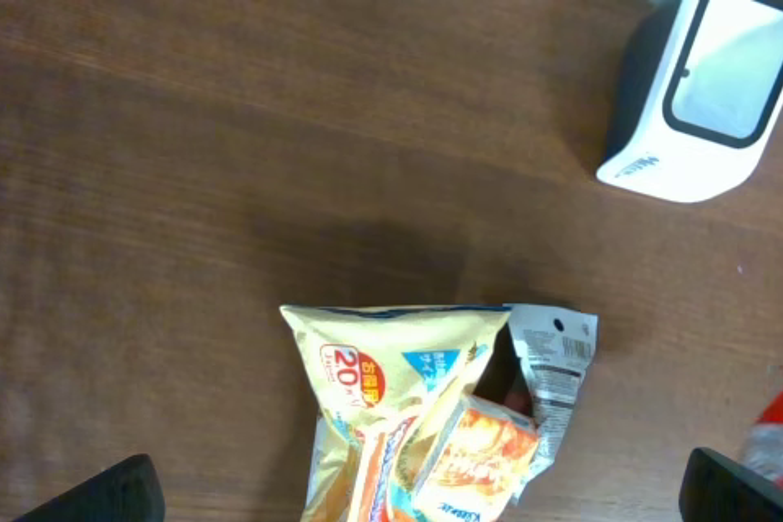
Counting only the direction the gripper points, the yellow snack bag near (393, 359) is ahead of the jaw tips by 6.7 inches.
The separation between the fingertips and the white barcode scanner near (715, 49) measures 13.1 inches.
Laterally, the yellow snack bag near (393, 359) lies away from the gripper tips by 0.6 inches to the left.
